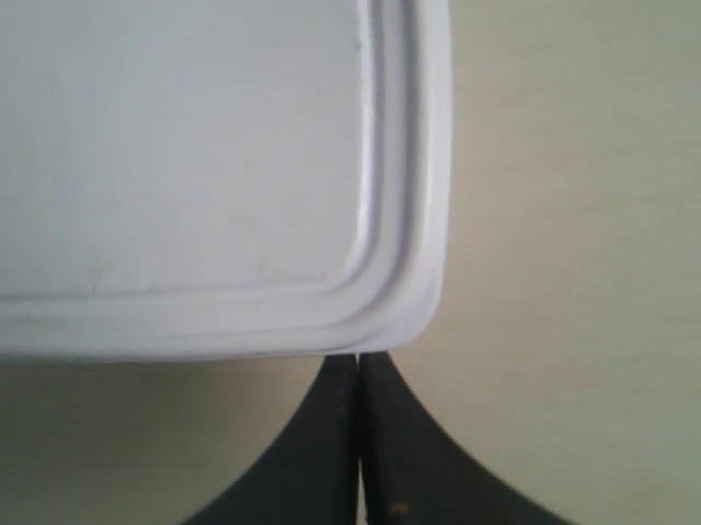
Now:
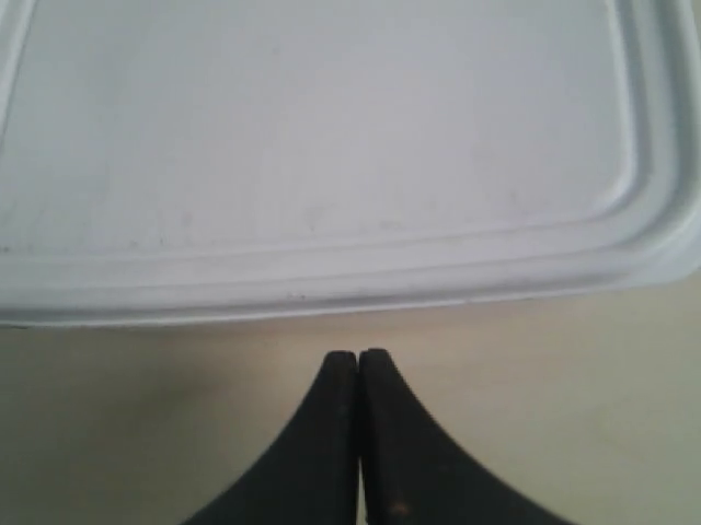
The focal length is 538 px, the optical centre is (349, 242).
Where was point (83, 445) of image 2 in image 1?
out of view
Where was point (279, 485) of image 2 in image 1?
on the gripper
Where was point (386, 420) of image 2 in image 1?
on the gripper
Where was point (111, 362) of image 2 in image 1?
out of view
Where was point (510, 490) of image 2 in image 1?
on the gripper
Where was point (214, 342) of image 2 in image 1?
out of view
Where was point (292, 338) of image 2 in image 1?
out of view
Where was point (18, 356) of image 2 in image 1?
out of view
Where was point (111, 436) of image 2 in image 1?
out of view
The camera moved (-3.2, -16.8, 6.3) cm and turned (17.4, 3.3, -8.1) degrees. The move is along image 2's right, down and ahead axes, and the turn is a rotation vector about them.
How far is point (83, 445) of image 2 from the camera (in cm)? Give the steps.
Match in image 1: out of view, so can't triangulate
Depth by eye: about 18.9 cm
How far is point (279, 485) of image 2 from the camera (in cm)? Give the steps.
Match in image 1: it moves with the camera, so can't triangulate
Depth by eye: about 7.0 cm
